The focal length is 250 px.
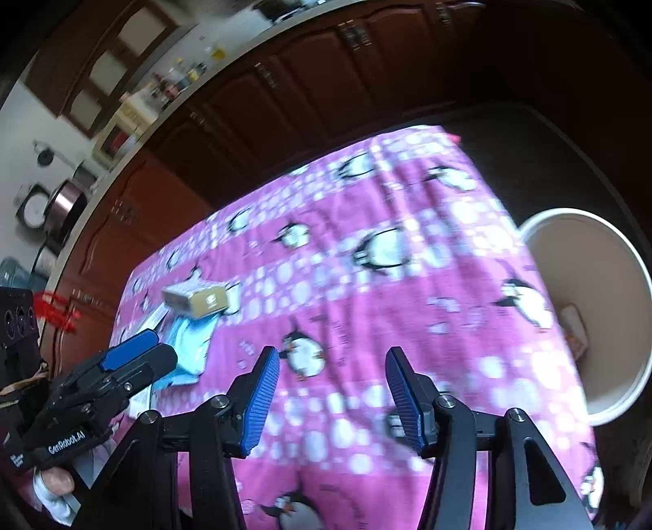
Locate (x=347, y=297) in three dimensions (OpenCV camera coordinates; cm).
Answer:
(1.6, 0.6, 21.2)

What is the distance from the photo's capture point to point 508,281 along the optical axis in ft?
0.480

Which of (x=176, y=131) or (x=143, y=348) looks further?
(x=176, y=131)

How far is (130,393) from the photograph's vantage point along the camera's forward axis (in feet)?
0.333

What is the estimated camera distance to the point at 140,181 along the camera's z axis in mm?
930

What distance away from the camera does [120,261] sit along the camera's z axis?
2.639ft

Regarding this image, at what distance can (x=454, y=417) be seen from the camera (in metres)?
0.065

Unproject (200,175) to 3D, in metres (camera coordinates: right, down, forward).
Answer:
(-0.735, -0.658, 1.202)

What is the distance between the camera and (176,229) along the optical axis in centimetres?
114.6

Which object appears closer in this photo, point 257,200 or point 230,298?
point 230,298

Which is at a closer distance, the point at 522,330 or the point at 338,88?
the point at 522,330

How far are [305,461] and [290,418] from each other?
42 millimetres

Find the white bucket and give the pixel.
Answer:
(636,261)

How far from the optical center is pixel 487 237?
170 millimetres

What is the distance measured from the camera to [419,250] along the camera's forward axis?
196 millimetres

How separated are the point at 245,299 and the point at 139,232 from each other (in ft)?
3.488

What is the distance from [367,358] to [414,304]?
0.052 m

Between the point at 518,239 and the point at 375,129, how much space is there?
3.885 feet
